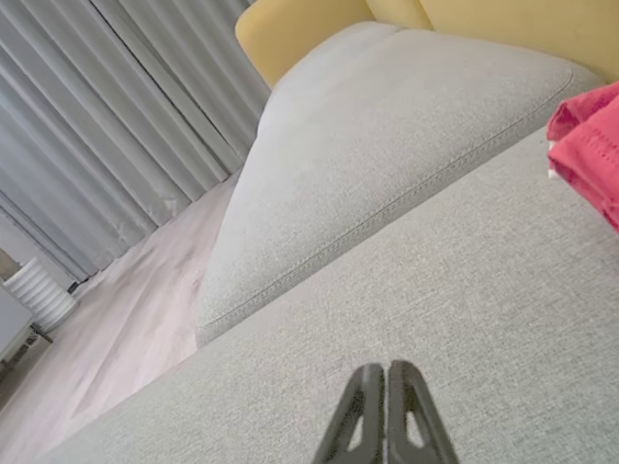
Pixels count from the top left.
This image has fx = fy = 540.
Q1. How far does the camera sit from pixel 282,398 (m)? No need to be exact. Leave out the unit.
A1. 0.3

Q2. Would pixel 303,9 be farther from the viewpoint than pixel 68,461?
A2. yes

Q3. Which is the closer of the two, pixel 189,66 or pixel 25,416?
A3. pixel 25,416

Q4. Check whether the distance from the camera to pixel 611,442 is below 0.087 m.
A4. no

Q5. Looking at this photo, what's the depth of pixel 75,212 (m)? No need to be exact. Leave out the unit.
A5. 3.9

